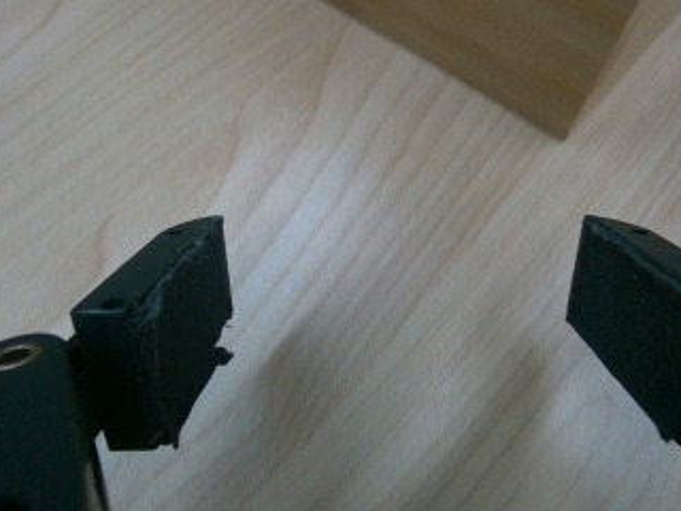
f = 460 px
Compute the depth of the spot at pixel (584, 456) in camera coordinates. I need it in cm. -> The spot at pixel (584, 456) has a depth from the camera of 9.9 cm.
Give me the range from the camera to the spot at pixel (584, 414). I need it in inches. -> Relative to the camera, the spot at pixel (584, 414) sits at a depth of 4.1 in.
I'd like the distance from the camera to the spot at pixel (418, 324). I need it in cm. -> Looking through the camera, the spot at pixel (418, 324) is about 11.5 cm away.
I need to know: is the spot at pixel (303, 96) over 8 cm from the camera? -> yes
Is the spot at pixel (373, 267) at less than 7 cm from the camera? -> no
